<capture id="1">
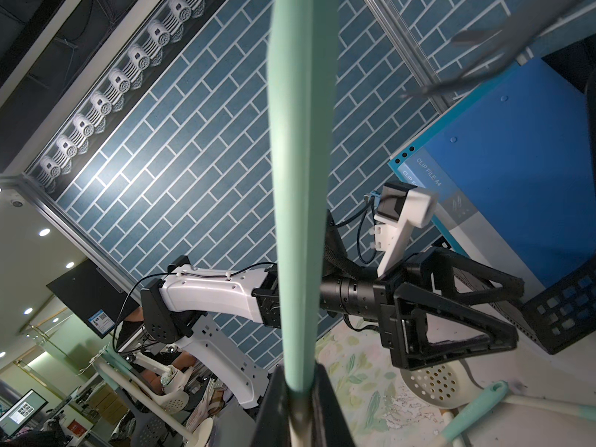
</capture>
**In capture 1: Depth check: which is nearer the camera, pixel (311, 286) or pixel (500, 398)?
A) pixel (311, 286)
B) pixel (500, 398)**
A

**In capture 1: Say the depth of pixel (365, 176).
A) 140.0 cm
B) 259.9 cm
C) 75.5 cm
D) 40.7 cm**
C

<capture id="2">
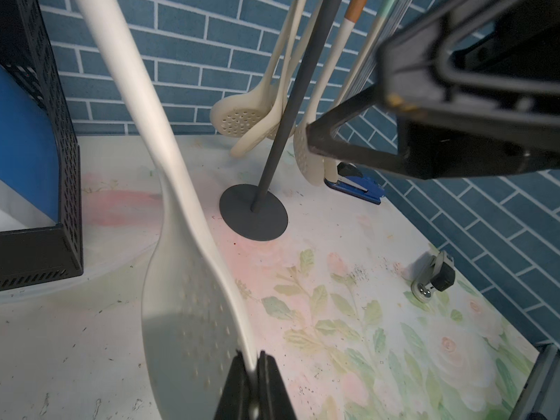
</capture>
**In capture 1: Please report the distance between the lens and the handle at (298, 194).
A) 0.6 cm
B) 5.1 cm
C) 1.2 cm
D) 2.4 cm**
B

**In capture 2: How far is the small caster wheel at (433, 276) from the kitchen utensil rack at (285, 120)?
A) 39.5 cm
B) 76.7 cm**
A

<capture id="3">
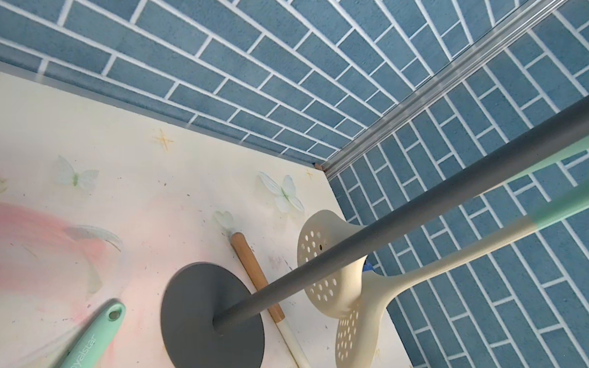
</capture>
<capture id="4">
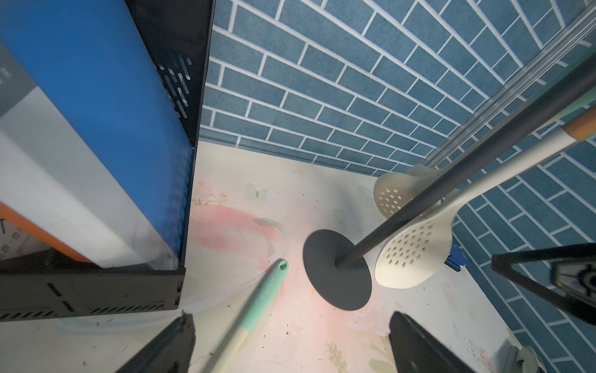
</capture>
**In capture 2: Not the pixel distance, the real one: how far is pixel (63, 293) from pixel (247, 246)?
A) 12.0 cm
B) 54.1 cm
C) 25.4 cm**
C

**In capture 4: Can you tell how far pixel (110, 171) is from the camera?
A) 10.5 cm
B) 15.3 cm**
B

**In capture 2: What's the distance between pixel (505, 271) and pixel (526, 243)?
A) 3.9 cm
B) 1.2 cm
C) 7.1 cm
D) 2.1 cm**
C

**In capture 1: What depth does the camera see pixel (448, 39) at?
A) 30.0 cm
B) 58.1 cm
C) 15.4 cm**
B

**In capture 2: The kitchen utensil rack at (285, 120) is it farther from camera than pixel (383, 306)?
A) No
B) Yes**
A

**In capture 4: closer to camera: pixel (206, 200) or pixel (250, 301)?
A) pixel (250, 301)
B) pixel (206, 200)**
A

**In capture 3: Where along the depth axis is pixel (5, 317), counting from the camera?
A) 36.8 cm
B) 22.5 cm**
B

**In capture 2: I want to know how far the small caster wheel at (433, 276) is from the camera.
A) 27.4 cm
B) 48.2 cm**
B

